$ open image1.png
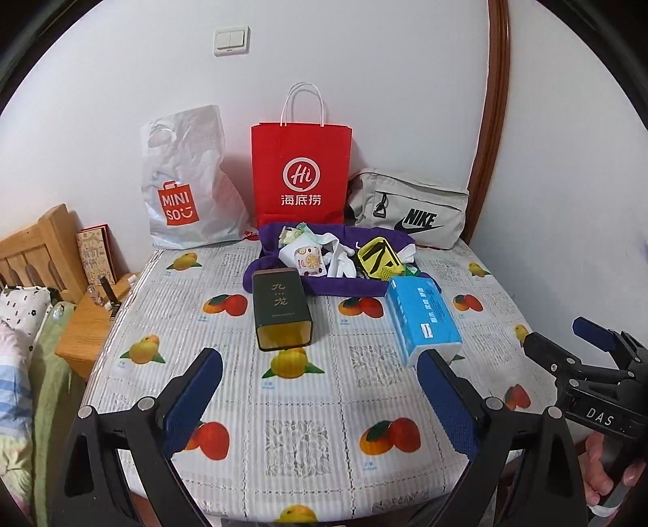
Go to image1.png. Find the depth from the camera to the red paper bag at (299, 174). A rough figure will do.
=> 54 centimeters
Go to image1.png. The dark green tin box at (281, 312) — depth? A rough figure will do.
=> 34 centimeters
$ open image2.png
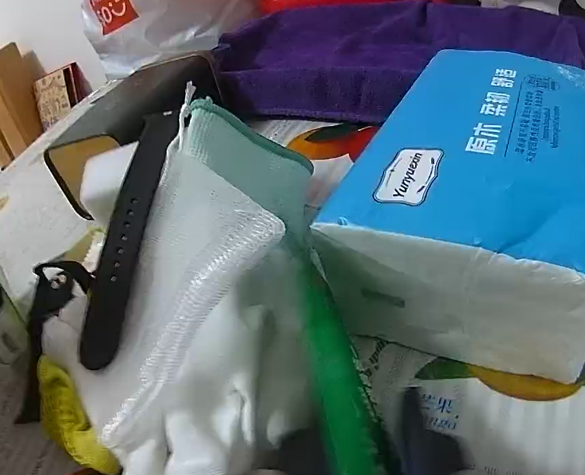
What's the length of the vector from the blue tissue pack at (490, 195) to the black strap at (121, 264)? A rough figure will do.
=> 14 centimeters
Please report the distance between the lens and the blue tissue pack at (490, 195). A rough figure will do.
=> 11 centimeters
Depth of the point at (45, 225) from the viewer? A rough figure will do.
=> 30 centimeters
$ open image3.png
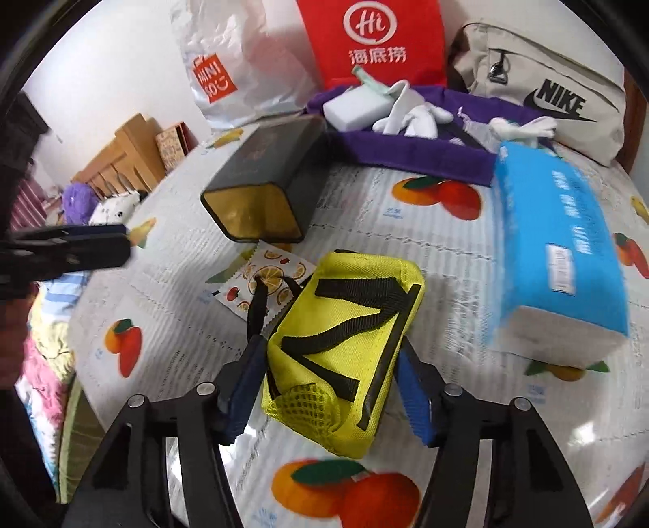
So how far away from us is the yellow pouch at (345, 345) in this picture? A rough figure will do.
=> 12 centimeters
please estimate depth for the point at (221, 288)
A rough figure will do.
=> 19 centimeters
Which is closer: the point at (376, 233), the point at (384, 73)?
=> the point at (376, 233)
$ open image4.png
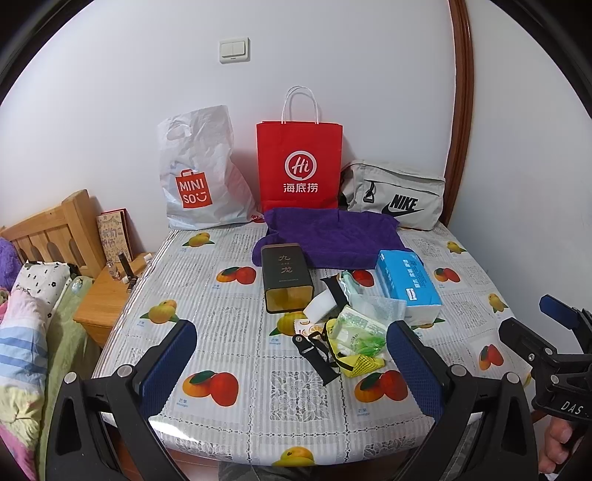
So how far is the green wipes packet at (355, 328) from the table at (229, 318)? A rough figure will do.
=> 22 centimeters
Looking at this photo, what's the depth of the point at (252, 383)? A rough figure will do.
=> 28 centimeters
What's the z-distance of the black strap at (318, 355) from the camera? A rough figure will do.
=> 31 centimeters
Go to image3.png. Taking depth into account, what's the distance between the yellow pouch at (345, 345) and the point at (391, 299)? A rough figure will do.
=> 3 centimeters
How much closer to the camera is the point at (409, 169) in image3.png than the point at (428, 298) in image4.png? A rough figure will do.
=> 12 centimeters
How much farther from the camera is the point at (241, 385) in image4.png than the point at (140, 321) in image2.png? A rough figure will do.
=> 13 centimeters
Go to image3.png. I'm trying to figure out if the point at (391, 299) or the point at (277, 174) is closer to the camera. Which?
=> the point at (391, 299)
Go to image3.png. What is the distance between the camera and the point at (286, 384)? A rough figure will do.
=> 10 centimeters
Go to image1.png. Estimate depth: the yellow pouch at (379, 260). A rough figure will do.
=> 50 centimeters
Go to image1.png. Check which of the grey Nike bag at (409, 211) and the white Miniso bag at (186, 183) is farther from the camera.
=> the grey Nike bag
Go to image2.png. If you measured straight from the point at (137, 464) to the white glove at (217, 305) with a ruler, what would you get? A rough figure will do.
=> 6 centimeters
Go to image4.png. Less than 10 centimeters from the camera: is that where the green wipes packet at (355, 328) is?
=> no
